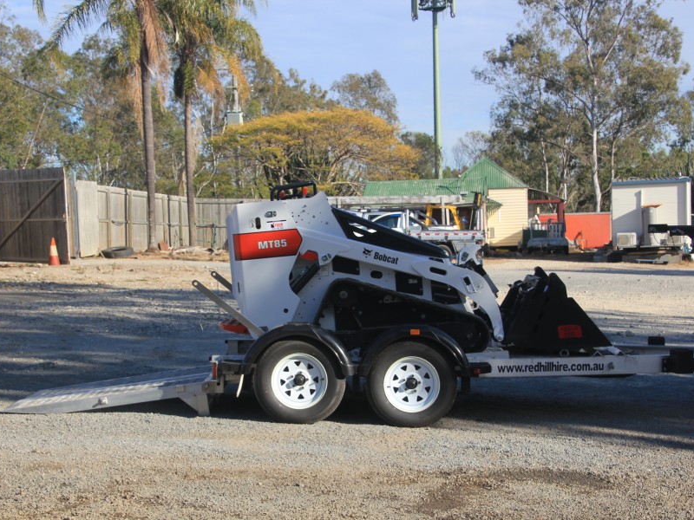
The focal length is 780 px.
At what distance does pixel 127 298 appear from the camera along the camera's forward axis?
1501 centimetres

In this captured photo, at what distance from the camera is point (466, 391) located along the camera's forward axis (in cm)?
646

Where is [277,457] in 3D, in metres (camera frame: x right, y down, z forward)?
(-0.50, 1.43, 5.61)

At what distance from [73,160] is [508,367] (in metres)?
50.6

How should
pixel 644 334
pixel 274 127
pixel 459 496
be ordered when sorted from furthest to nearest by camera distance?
pixel 274 127
pixel 644 334
pixel 459 496

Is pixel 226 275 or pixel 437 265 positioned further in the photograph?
pixel 226 275

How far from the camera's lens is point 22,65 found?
148 ft

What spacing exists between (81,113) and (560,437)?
52.6 m

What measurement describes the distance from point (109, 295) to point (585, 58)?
139 ft

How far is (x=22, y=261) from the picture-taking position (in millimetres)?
23912

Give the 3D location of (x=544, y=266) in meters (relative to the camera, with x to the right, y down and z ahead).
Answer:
(7.25, 0.24, 28.40)

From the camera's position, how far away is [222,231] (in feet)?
130

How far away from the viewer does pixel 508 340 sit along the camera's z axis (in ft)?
22.4

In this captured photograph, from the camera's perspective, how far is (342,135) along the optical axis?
47.0 meters

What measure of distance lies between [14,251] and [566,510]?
22689 millimetres

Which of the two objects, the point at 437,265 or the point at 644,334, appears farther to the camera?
the point at 644,334

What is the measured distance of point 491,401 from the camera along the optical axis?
745cm

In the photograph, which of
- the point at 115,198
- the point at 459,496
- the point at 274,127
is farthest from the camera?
the point at 274,127

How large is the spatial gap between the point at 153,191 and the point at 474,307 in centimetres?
2573

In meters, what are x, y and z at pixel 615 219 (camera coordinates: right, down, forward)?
(11.59, -1.74, 33.39)

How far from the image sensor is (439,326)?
674 centimetres

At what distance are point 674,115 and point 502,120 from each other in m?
11.2

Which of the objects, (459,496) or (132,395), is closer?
(459,496)
